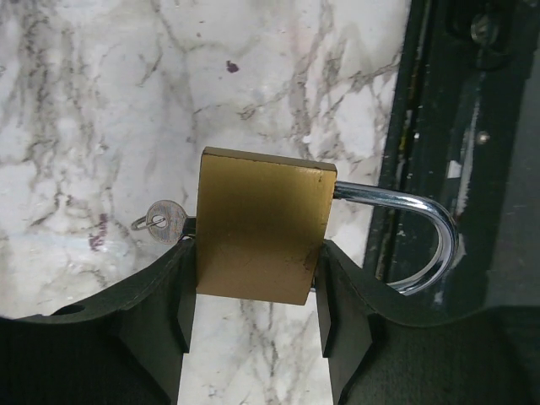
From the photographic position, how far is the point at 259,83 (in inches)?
9.58

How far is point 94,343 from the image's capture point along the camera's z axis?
0.198 ft

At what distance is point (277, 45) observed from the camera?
245 mm

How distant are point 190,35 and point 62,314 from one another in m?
0.210

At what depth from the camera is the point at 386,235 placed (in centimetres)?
29.8

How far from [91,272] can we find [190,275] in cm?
12.8

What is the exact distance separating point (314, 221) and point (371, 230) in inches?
6.96

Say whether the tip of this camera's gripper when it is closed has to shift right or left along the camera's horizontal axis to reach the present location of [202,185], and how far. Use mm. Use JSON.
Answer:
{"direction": "left", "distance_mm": 19}

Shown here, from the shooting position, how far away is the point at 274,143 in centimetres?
25.2

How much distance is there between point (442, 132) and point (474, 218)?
0.092 m

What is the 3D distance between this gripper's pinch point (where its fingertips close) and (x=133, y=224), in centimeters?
11.5

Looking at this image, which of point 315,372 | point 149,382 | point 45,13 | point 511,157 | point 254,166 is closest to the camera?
point 149,382

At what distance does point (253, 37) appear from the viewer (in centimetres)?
23.9

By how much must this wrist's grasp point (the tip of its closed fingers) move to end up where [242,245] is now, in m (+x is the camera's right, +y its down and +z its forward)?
(-0.005, -0.003, -0.017)

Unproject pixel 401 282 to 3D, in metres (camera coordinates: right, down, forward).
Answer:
(0.058, 0.034, 0.150)

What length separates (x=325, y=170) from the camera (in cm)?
12.1

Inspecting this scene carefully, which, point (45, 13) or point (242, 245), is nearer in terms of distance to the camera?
point (242, 245)

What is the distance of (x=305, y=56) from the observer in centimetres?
25.3

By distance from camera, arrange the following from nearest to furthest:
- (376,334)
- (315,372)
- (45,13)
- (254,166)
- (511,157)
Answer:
1. (376,334)
2. (254,166)
3. (45,13)
4. (315,372)
5. (511,157)

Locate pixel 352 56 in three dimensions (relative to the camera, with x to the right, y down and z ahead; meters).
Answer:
(0.064, -0.122, 0.267)

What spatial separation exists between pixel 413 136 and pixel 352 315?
0.839 ft

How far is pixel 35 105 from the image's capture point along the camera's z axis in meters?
0.199

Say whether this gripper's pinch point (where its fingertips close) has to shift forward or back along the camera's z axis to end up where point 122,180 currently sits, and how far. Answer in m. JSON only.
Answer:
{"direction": "forward", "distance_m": 0.070}

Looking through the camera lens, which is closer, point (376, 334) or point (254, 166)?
point (376, 334)

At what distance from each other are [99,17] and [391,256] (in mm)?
289

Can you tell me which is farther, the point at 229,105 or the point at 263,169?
the point at 229,105

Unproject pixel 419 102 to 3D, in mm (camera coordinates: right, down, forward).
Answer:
(132, -94, 296)
